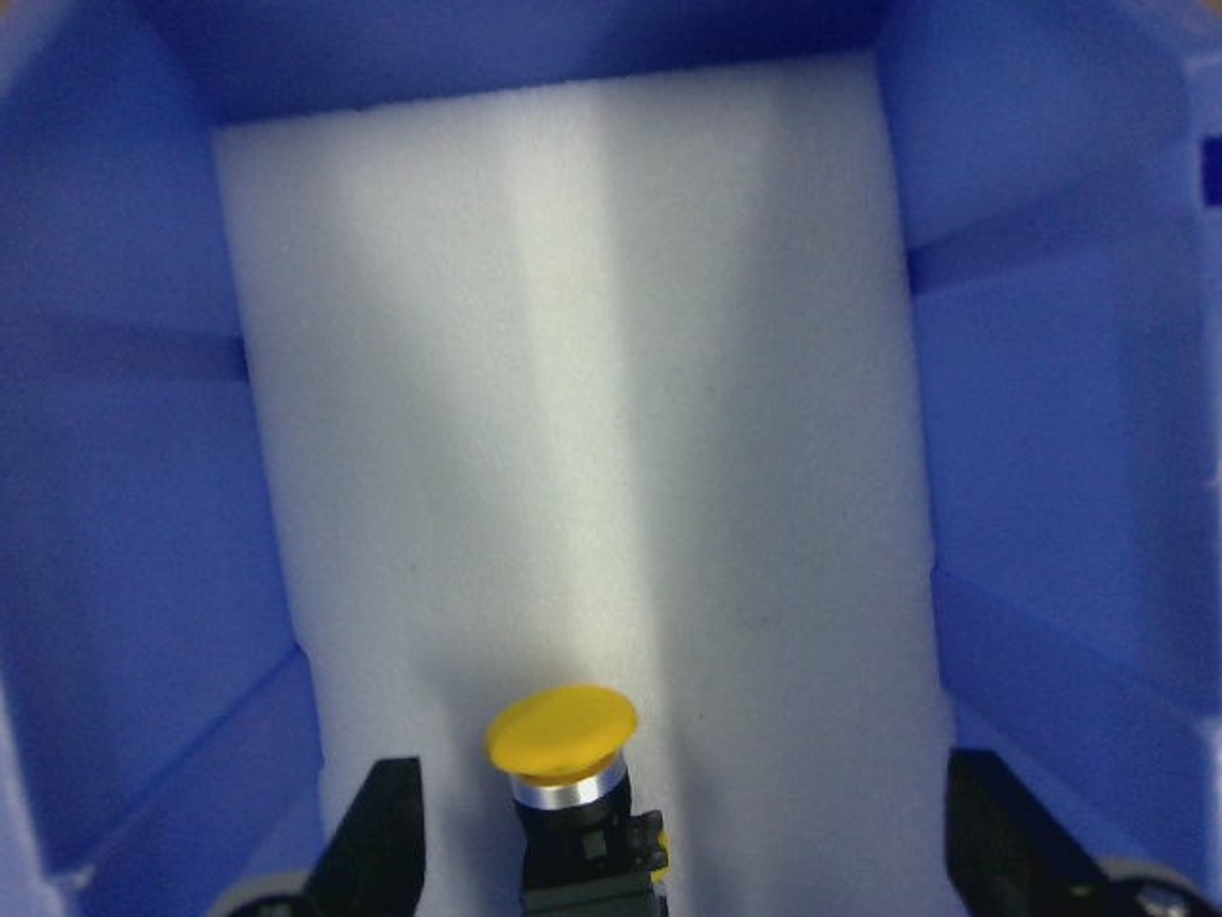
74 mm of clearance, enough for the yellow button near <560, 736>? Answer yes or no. Yes
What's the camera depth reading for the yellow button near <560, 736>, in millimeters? 216
